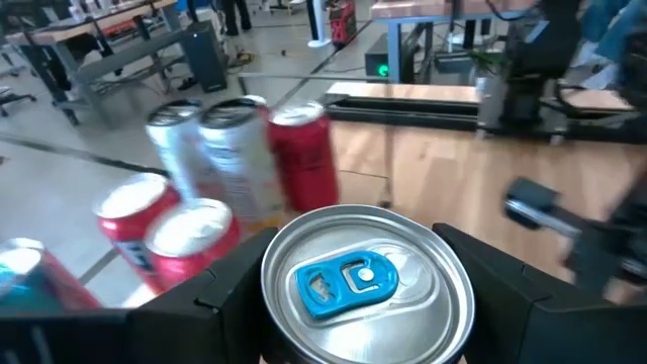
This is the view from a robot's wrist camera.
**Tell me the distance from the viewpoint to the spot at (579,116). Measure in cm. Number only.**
51.0

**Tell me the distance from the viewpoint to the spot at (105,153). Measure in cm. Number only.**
270.3

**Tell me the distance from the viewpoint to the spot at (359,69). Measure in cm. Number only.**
340.3

